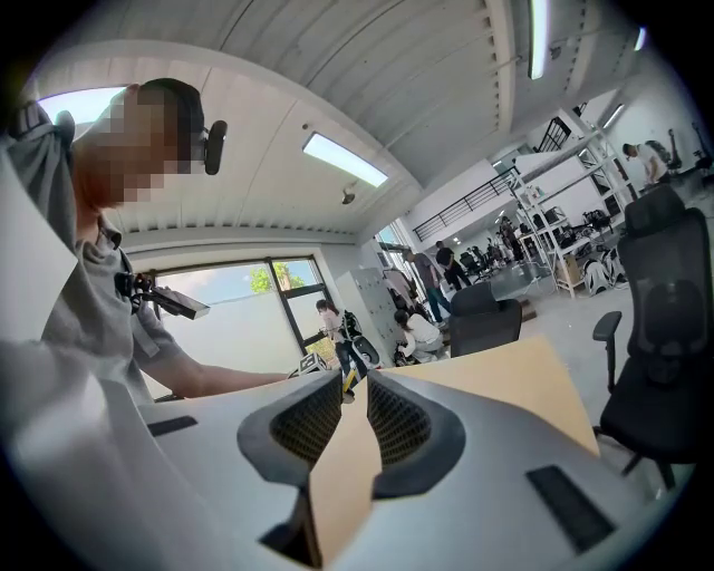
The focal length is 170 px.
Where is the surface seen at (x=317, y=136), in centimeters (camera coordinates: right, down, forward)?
(-30.1, -120.9, 106.7)

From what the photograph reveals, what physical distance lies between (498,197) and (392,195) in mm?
3958

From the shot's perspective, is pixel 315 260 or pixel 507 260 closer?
pixel 315 260

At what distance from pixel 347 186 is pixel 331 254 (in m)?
1.391

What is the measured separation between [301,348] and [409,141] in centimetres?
337.4

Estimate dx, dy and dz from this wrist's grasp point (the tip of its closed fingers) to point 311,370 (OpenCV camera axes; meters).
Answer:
(-0.110, 0.172, 0.316)

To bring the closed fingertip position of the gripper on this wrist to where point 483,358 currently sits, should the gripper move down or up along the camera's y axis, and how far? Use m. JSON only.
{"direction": "down", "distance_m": 0.266}

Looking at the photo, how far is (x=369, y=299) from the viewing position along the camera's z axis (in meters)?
2.858

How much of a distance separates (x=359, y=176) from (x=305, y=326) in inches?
91.31

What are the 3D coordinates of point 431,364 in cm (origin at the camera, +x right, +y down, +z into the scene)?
(42.1, 42.3, 84.1)

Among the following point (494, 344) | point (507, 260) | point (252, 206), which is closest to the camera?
point (494, 344)

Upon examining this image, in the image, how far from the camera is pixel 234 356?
1808mm

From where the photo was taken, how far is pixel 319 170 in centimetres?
181.0

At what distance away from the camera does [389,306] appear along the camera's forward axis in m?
3.191

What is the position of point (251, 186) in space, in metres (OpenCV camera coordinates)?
(-1.175, -1.148, 1.576)

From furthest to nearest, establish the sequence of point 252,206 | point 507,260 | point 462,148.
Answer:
point 507,260
point 462,148
point 252,206

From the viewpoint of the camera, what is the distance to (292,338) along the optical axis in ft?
8.125

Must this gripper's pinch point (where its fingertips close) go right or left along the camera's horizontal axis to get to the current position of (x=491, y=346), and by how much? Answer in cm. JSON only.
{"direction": "right", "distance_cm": 74.8}

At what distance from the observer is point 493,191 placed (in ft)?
12.977

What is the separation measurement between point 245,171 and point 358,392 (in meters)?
2.207

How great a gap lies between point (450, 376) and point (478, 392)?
188 millimetres

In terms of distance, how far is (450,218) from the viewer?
499.5cm

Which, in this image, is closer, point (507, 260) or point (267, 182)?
point (267, 182)

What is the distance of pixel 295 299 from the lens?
2.745 metres

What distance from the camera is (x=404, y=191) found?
298.1 cm

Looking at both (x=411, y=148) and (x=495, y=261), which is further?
(x=495, y=261)

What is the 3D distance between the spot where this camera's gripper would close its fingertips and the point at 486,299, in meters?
0.976
